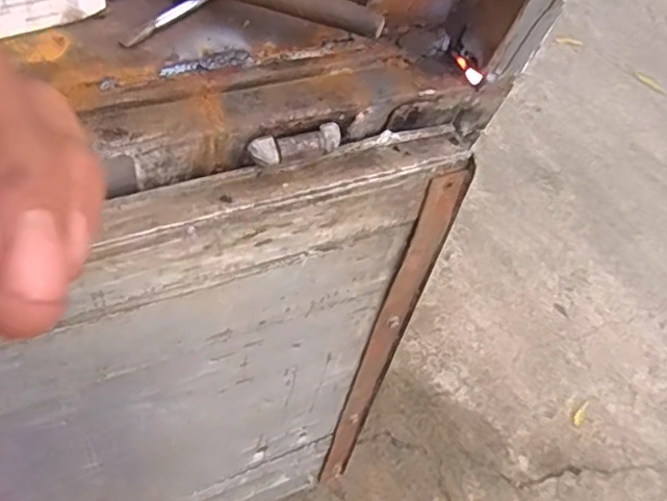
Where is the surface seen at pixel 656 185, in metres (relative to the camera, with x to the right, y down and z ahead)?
(1.009, -0.213, 2.085)

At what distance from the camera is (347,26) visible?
1.659 ft

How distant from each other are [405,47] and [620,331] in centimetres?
149.2

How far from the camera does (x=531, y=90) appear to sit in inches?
84.95

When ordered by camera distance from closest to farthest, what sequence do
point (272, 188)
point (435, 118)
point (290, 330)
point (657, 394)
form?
point (272, 188) < point (435, 118) < point (290, 330) < point (657, 394)

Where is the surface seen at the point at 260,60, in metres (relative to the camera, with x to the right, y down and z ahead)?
(-0.064, -0.167, 0.521)

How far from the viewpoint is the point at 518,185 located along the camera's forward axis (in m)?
1.994

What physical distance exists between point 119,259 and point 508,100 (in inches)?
73.29

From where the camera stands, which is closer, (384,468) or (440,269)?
(384,468)

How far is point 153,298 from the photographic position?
0.544 meters

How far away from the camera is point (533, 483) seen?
1.581 m

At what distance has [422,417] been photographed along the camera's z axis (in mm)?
1599

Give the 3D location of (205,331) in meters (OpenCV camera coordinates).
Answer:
(-0.134, 0.084, 0.629)

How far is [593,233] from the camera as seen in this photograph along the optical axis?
196.5 cm

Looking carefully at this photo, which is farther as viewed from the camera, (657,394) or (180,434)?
(657,394)

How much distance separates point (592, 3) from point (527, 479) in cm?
177.1

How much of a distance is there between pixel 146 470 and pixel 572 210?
5.227ft

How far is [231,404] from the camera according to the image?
2.526ft

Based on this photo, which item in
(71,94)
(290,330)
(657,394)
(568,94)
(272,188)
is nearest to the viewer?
(71,94)

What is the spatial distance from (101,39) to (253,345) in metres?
0.368

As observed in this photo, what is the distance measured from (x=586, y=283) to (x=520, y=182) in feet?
1.162

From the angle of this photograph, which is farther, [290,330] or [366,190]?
[290,330]

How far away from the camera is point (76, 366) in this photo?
0.562m
